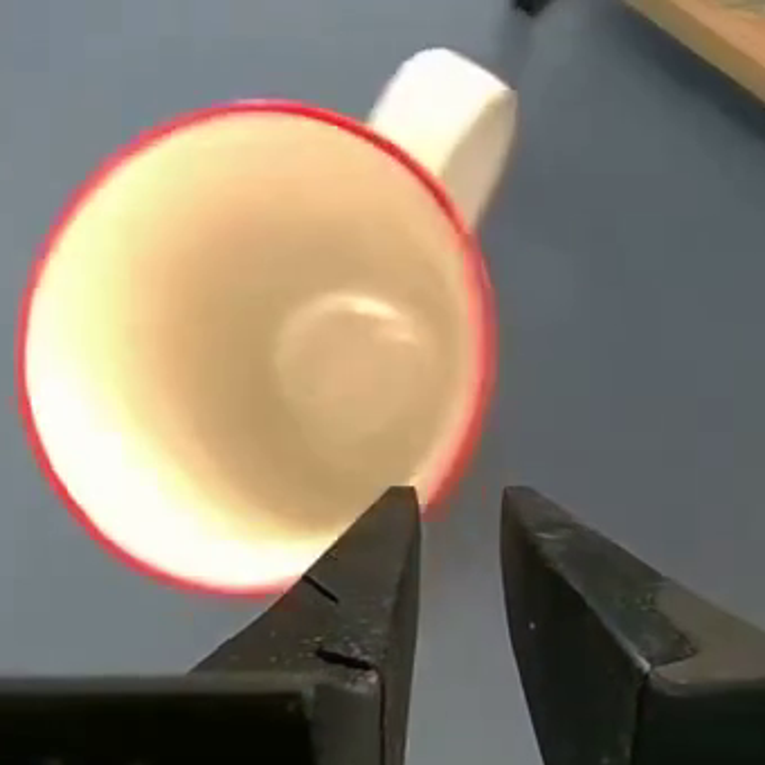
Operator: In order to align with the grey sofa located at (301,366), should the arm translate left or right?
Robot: no grey sofa visible
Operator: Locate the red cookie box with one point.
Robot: not in the image
